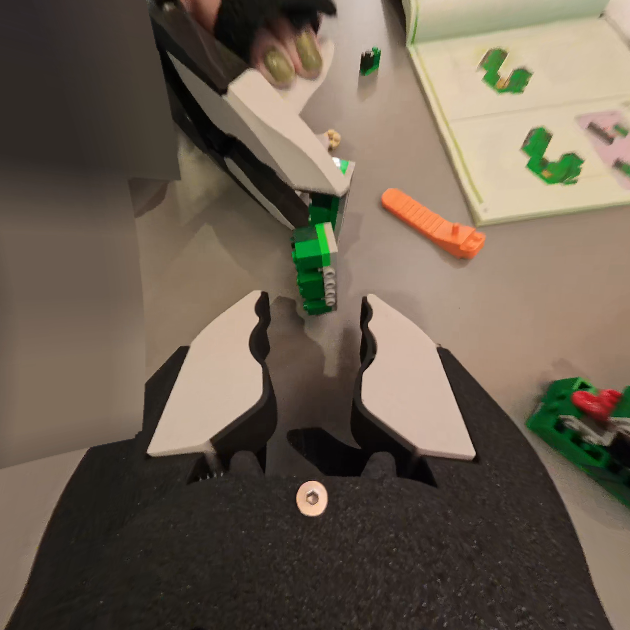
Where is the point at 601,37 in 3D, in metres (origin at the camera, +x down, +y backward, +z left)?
(-0.241, -0.230, -0.248)

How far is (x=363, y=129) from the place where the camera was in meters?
0.213

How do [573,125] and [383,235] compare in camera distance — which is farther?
[573,125]

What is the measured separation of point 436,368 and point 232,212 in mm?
173

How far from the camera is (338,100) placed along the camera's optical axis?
22.5cm

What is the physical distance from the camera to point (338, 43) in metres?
0.249

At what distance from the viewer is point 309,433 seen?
0.469ft

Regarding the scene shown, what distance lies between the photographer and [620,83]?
213mm

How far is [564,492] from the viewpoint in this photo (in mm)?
129

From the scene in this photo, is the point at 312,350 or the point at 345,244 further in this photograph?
the point at 345,244

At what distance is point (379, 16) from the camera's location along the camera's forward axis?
26.0cm

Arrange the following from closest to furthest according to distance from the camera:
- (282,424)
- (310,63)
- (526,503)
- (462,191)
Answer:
(526,503) < (310,63) < (282,424) < (462,191)

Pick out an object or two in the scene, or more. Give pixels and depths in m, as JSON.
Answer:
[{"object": "small dark green brick", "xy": [370, 61], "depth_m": 0.224}, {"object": "orange brick separator", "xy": [433, 225], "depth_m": 0.175}, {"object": "grey table", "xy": [443, 324], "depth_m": 0.159}, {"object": "assembly", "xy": [315, 269], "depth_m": 0.117}, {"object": "open instruction booklet", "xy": [511, 119], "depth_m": 0.206}]

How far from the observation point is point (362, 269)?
0.568 ft

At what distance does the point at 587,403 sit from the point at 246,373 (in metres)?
0.143

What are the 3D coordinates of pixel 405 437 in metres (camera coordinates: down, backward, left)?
(0.029, -0.064, -0.022)

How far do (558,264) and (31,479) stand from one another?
1.078ft

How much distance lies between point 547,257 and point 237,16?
0.205 m
